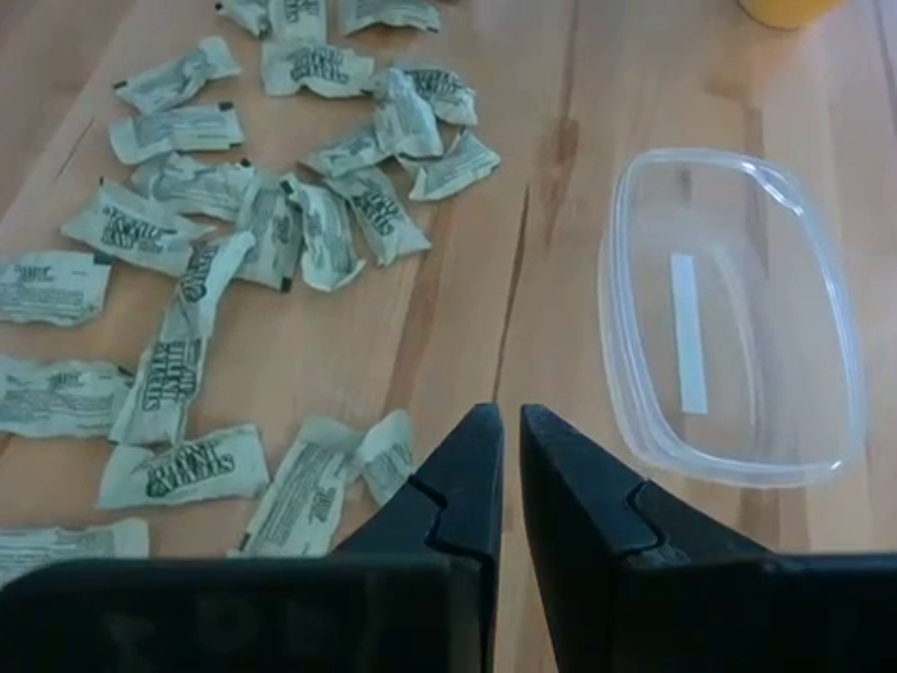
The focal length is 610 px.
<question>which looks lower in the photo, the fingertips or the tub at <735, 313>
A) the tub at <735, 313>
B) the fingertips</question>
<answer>B)</answer>
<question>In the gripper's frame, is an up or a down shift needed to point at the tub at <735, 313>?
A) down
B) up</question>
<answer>A)</answer>
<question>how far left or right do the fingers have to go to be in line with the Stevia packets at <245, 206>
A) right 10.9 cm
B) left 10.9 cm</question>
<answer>B)</answer>
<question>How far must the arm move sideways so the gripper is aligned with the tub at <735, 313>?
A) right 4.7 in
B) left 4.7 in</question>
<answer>A)</answer>
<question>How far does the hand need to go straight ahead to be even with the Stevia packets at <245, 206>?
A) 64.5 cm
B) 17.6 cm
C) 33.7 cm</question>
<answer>B)</answer>
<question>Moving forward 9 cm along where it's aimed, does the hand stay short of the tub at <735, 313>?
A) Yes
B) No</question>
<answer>A)</answer>
